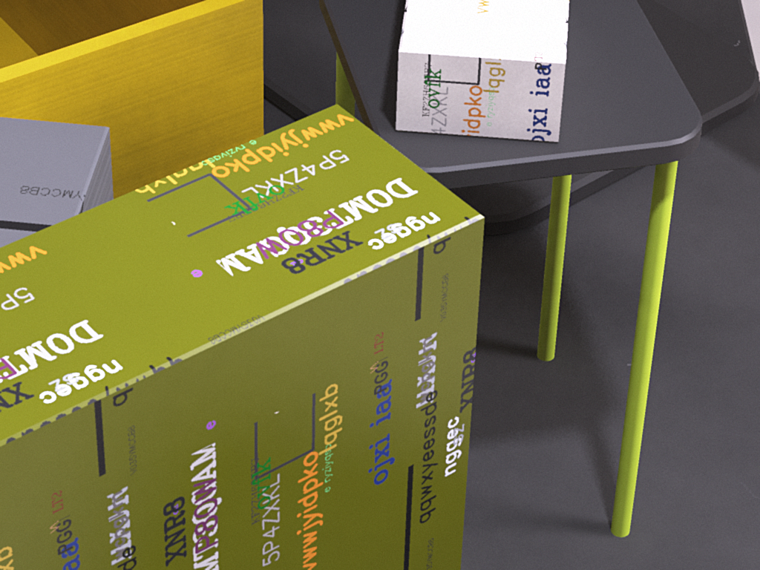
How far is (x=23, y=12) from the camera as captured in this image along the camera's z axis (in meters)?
0.99

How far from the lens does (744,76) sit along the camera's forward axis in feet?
3.21

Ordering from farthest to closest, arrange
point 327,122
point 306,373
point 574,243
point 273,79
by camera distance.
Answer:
point 273,79 > point 574,243 > point 327,122 > point 306,373

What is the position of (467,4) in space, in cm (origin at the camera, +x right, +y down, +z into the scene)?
(2.5, -7.9, 67.4)

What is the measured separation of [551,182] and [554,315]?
9.4 cm

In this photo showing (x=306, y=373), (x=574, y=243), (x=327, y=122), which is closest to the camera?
(x=306, y=373)

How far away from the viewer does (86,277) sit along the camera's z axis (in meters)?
0.56

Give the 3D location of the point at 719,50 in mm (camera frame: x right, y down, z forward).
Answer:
(142, -98, 993)

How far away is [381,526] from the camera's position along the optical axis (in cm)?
62.7

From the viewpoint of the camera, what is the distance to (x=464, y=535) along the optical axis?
785 millimetres

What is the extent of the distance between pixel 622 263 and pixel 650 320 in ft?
0.56

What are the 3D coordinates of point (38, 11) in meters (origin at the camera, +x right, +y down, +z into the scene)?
(-0.140, -0.112, 0.973)

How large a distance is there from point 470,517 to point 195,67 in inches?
7.06

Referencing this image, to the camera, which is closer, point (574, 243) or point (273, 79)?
point (574, 243)

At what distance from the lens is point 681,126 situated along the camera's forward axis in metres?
0.68

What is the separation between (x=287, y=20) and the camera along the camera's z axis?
3.288 ft

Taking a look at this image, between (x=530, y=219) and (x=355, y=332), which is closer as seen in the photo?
(x=355, y=332)

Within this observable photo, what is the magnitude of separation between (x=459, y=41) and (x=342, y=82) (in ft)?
0.34

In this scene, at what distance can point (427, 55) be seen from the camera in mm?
656

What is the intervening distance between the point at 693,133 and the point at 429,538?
139 mm

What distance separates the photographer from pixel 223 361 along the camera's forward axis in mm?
550

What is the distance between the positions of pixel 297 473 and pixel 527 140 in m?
0.13
